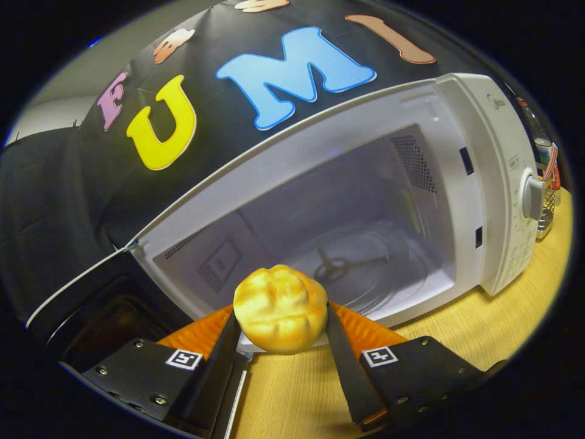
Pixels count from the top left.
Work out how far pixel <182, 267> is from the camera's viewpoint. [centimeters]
Somewhere near 19.2 cm.
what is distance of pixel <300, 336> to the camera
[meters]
Roughly 0.096 m from the viewpoint.
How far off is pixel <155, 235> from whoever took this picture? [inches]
It's roughly 5.5 in from the lens.
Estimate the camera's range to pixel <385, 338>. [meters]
About 0.078 m.
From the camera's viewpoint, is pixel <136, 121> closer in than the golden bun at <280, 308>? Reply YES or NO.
NO
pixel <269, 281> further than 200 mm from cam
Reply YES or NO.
NO
